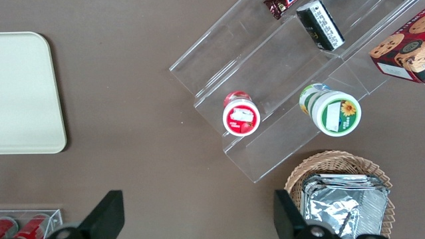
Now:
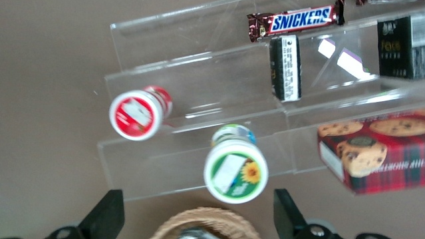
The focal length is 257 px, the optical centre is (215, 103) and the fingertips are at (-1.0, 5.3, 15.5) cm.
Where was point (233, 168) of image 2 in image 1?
[335, 112]
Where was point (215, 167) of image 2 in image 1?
[323, 118]
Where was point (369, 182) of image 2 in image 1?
out of view
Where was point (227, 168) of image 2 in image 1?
[331, 114]
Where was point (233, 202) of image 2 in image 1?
[345, 133]
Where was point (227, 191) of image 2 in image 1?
[338, 129]
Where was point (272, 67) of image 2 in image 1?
[311, 31]
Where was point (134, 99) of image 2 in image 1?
[235, 108]
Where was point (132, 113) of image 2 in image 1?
[239, 117]
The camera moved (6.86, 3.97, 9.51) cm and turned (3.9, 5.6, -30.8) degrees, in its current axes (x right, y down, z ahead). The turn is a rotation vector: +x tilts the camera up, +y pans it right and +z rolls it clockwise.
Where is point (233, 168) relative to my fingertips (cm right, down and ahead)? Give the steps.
Match in image 1: (335, 112)
Lens distortion: small
With the camera's turn undone = (335, 112) rotated by (-3.9, -5.6, 30.8) degrees = (283, 181)
Disparity in x = 283 - 233 = 50 px
Pixels from centre = 283 - 215 = 68 px
Depth = (focal length * move right - pixels from centre * move ahead) / disparity = (257 * 6.86 - 68 * 9.51) / 50 = (1763.02 - 646.68) / 50 = 1116.34 / 50 = 22.3 cm
Right of the camera = (x - centre x) * depth / focal length = (233 - 215) * 22.3 / 257 = 1.6 cm
Down from the camera = (y - centre y) * depth / focal length = (168 - 103) * 22.3 / 257 = 5.6 cm
From the fingertips = (right, down, depth) - fingertips = (1.6, 5.6, 22.3) - (-1.0, 5.3, 15.5) = (2.6, 0.3, 6.8) cm
If I closed now, would that point be between the fingertips? no
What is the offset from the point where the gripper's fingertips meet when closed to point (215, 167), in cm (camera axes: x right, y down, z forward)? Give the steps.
Match in image 1: (323, 118)
Lens distortion: small
With the camera's turn undone = (323, 118) rotated by (-3.9, -5.6, 30.8) degrees = (270, 180)
Disparity in x = 270 - 215 = 55 px
Pixels from centre = 270 - 215 = 55 px
Depth = (focal length * move right - pixels from centre * move ahead) / disparity = (257 * 6.86 - 55 * 9.51) / 55 = (1763.02 - 523.05) / 55 = 1239.97 / 55 = 22.5 cm
Right of the camera = (x - centre x) * depth / focal length = (215 - 215) * 22.5 / 257 = 0.0 cm
Down from the camera = (y - centre y) * depth / focal length = (167 - 103) * 22.5 / 257 = 5.6 cm
From the fingertips = (right, down, depth) - fingertips = (0.0, 5.6, 22.5) - (-1.0, 5.3, 15.5) = (1.0, 0.3, 7.0) cm
If I closed now, would that point be between the fingertips? no
